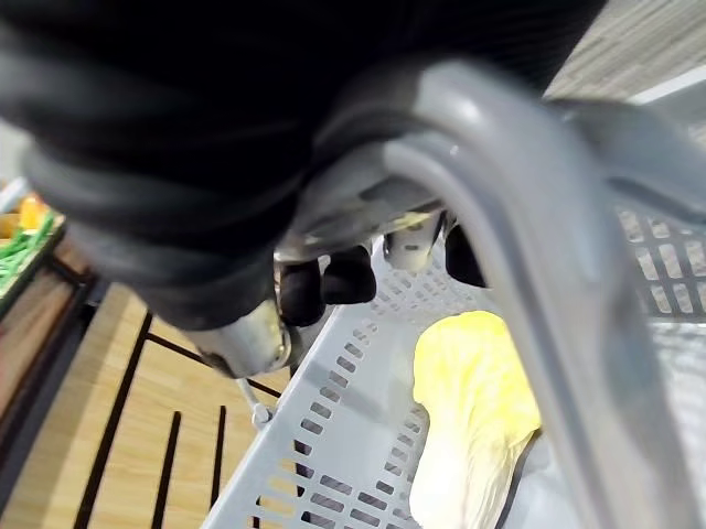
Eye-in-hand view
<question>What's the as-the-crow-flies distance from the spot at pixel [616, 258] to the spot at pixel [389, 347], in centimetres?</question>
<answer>25.2 centimetres.</answer>
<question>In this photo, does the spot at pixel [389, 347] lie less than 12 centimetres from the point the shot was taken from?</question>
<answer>No.</answer>
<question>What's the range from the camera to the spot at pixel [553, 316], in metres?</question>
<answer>0.055 metres.</answer>
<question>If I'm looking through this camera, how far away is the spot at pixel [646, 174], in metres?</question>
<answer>0.062 metres.</answer>
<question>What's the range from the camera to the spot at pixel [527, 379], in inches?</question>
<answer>2.5 inches.</answer>
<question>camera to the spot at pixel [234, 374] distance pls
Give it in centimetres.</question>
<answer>9.5 centimetres.</answer>
